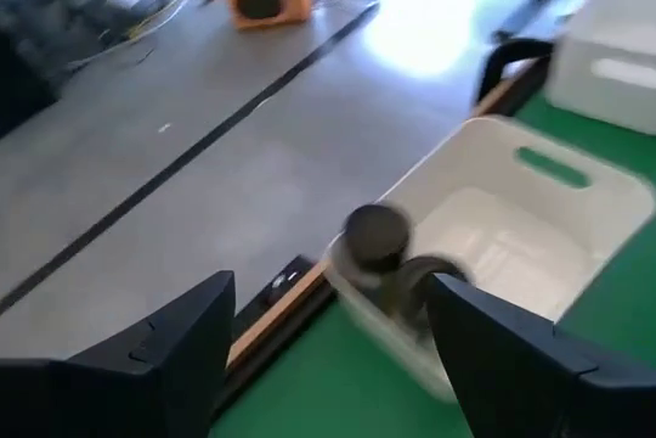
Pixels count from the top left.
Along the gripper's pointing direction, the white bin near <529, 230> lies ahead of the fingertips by 8.8 inches.
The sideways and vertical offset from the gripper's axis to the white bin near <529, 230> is 7.9 inches right and 2.6 inches down.
